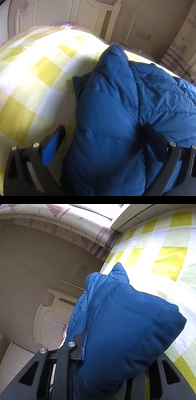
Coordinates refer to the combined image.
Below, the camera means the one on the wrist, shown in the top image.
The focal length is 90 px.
[INFO] measured depth of point (146, 96) (millimetres): 128
[INFO] the yellow-checked bed at (29, 75) camera depth (millimetres): 131
[INFO] point (76, 144) range from camera (millimetres): 79
[INFO] deeper object, point (94, 25) vs point (136, 79): point (94, 25)
[INFO] the blue puffer jacket at (157, 96) depth estimate (millimetres): 130
[INFO] farther item, point (70, 159) vs point (25, 91): point (25, 91)
[INFO] point (171, 115) z distance from camera (millimetres): 116
